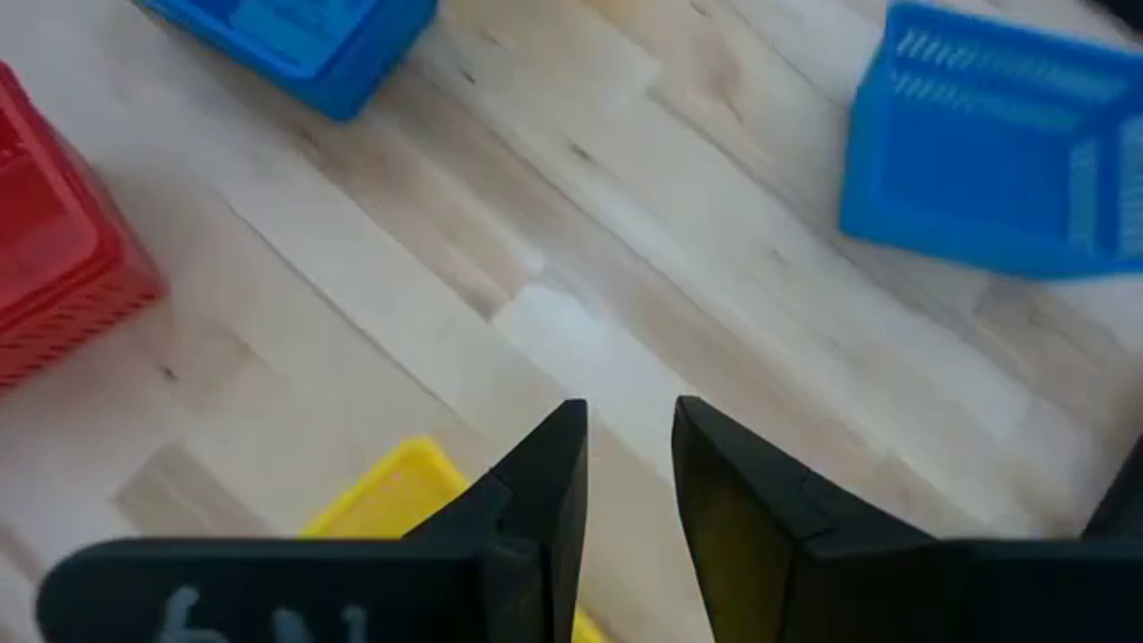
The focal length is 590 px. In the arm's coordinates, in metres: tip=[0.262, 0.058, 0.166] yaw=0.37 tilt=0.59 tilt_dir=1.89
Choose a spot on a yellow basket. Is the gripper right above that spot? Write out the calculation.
Yellow basket: at (415, 481)
Spot straight below the gripper: (582, 448)
Offset right in the picture ≈ -0.074 m
Offset up in the picture ≈ -0.015 m
Picture right, in the arm's axes = (cos(yaw), sin(yaw)) = (cos(0.37), sin(0.37)) = (0.932, 0.362)
Picture up, in the arm's axes = (-sin(yaw), cos(yaw)) = (-0.362, 0.932)
Move = offset right × picture right + offset up × picture up = -0.074 × (0.932, 0.362) + (-0.015) × (-0.362, 0.932) = (-0.064, -0.041) m
Target = tip + move = (0.262, 0.058) + (-0.064, -0.041) = (0.198, 0.017) m
Length of the move = √((-0.064)² + (-0.041)²) = 0.076 m
Lined up (within 0.02 m)? 0.076 ≥ 0.02, so no
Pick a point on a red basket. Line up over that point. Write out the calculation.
Red basket: at (81, 279)
Spot straight below the gripper: (582, 448)
Offset right in the picture ≈ -0.201 m
Offset up in the picture ≈ 0.061 m
Picture right, in the arm's axes = (cos(yaw), sin(yaw)) = (cos(0.37), sin(0.37)) = (0.932, 0.362)
Picture up, in the arm's axes = (-sin(yaw), cos(yaw)) = (-0.362, 0.932)
Move = offset right × picture right + offset up × picture up = -0.201 × (0.932, 0.362) + 0.061 × (-0.362, 0.932) = (-0.209, -0.016) m
Target = tip + move = (0.262, 0.058) + (-0.209, -0.016) = (0.053, 0.042) m
Length of the move = √((-0.209)² + (-0.016)²) = 0.210 m
Lined up to begin with (within 0.02 m)? 0.210 ≥ 0.02, so no
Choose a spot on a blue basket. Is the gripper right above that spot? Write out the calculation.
Blue basket: at (993, 161)
Spot straight below the gripper: (582, 448)
Offset right in the picture ≈ 0.234 m
Offset up in the picture ≈ 0.161 m
Picture right, in the arm's axes = (cos(yaw), sin(yaw)) = (cos(0.37), sin(0.37)) = (0.932, 0.362)
Picture up, in the arm's axes = (-sin(yaw), cos(yaw)) = (-0.362, 0.932)
Move = offset right × picture right + offset up × picture up = 0.234 × (0.932, 0.362) + 0.161 × (-0.362, 0.932) = (0.160, 0.235) m
Target = tip + move = (0.262, 0.058) + (0.160, 0.235) = (0.422, 0.293) m
Length of the move = √(0.160² + 0.235²) = 0.284 m
Lined up (within 0.02 m)? 0.284 ≥ 0.02, so no
